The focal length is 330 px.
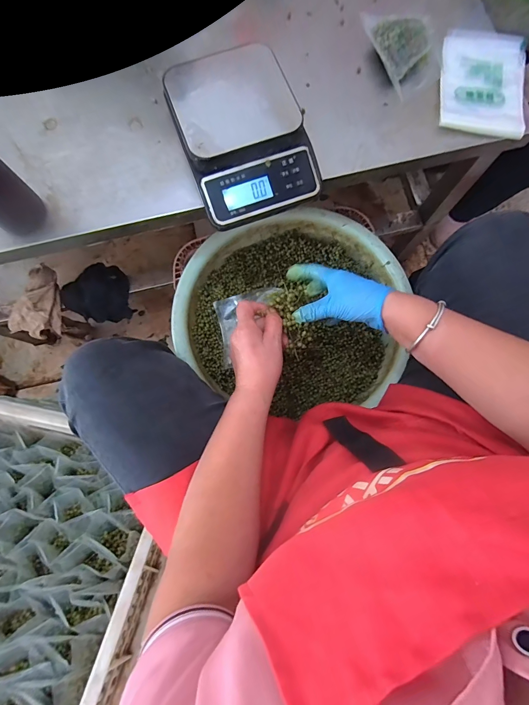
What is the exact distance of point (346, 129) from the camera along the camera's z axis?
458 millimetres

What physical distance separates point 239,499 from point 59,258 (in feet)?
2.808

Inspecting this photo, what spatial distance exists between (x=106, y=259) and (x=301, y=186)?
0.699m

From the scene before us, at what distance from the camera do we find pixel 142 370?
372mm

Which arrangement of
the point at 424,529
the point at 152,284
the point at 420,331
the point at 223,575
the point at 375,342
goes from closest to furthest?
1. the point at 424,529
2. the point at 223,575
3. the point at 420,331
4. the point at 375,342
5. the point at 152,284

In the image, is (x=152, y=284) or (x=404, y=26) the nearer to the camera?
(x=404, y=26)

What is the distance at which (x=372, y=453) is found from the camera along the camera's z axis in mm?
350

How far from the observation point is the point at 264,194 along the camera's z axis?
0.422 m

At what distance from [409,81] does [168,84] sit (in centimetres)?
32.8

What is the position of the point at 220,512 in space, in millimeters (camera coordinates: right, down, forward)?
(-41, 147, 306)

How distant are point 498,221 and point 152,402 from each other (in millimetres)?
468

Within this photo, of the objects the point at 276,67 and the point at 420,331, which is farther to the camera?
the point at 276,67

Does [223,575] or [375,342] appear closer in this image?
[223,575]

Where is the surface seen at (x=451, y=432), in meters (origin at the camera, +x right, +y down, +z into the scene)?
(0.218, 0.094, 0.386)

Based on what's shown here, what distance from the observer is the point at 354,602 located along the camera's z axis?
180mm

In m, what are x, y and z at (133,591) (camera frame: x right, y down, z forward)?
(-0.163, 0.298, 0.414)

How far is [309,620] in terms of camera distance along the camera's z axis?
7.09 inches

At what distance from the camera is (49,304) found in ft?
2.144

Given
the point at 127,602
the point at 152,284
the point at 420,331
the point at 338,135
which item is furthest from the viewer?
the point at 152,284

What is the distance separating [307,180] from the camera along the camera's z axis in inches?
16.73

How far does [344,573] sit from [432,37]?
65.1 cm

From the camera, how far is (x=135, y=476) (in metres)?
0.360

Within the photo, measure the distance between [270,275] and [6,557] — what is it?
0.564 metres
